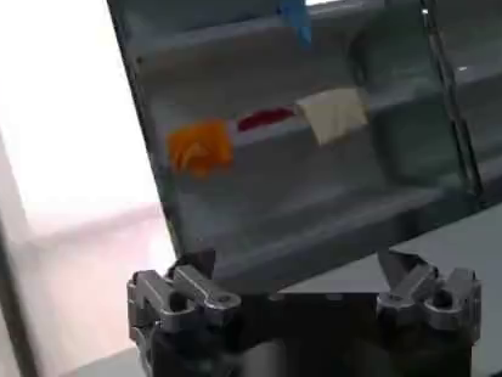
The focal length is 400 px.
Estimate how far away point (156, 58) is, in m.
1.289
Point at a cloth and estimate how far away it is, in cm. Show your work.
Position in the image: (333, 108)
Edges: (324, 91), (344, 134)
Size in the image = √((344 - 324)² + (134 - 91)²) = 47 px
Real size ≈ 15.4 cm
Distance from the camera = focal length · real size / size in the image = 400 · 15.4 / 47 = 131.1 cm
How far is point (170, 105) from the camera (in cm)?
155.1
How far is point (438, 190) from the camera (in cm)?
140.6
